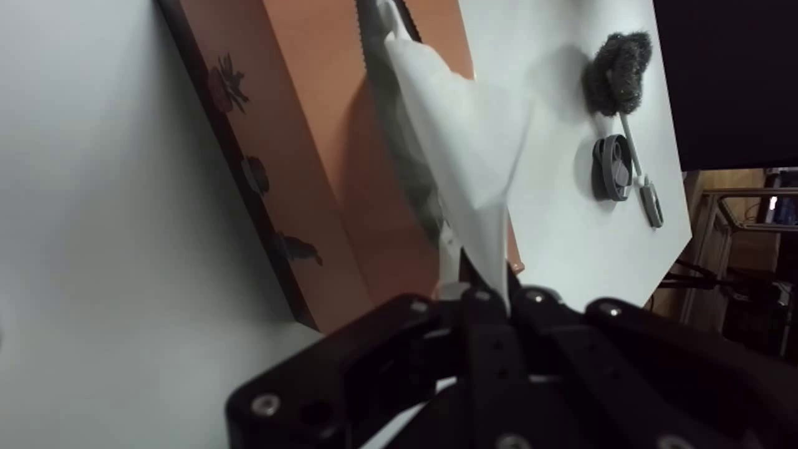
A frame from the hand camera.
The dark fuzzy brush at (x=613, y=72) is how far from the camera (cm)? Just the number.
53.2
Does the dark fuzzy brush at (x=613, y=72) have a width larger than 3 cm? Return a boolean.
true
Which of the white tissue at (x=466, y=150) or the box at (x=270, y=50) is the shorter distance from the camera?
white tissue
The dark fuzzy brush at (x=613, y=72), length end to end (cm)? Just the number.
9.1
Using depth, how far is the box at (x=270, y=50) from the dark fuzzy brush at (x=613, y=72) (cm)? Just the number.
46.3
